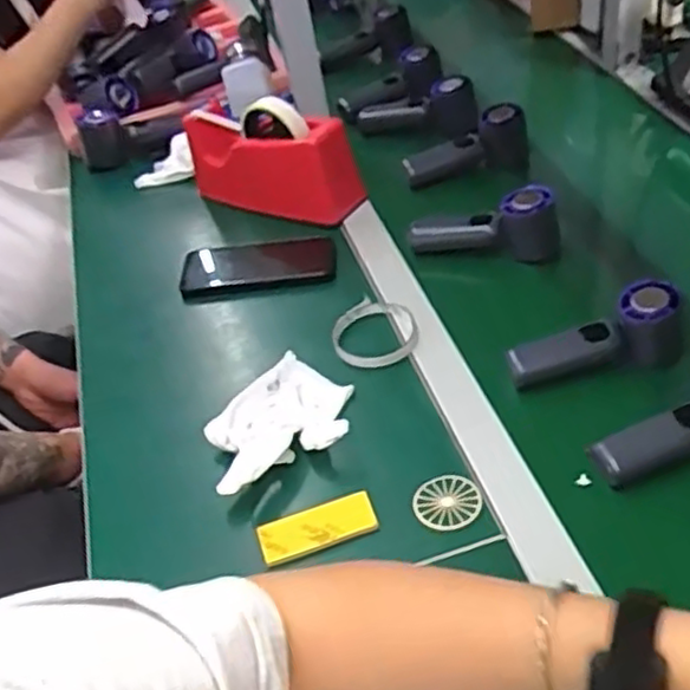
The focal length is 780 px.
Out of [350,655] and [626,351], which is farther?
[626,351]

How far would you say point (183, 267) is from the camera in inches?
33.74

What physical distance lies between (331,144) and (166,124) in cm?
31.3

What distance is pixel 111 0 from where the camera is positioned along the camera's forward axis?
1.140m

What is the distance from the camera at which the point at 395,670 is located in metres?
0.359

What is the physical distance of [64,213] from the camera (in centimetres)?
117.0

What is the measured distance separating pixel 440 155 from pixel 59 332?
60.2 cm

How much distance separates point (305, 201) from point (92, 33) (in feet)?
1.538

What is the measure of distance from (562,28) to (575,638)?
1.050 meters

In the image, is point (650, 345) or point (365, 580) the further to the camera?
point (650, 345)

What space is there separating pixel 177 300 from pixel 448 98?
0.429 metres

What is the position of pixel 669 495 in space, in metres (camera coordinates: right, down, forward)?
(0.293, 0.135, 0.668)

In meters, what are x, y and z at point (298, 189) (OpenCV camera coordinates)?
(-0.049, -0.169, 0.917)

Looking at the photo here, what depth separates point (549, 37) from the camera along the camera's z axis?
120.2 cm

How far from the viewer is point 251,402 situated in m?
0.667

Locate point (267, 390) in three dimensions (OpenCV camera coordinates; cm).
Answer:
(-6.5, 4.2, 68.5)

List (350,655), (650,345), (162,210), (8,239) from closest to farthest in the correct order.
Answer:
(350,655) → (650,345) → (162,210) → (8,239)

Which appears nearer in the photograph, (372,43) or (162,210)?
(162,210)

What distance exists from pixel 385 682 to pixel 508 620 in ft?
0.228

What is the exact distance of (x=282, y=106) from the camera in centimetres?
88.5

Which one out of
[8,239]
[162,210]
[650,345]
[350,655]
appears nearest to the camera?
[350,655]

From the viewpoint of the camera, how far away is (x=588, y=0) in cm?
112.3

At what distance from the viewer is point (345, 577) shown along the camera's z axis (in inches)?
15.09
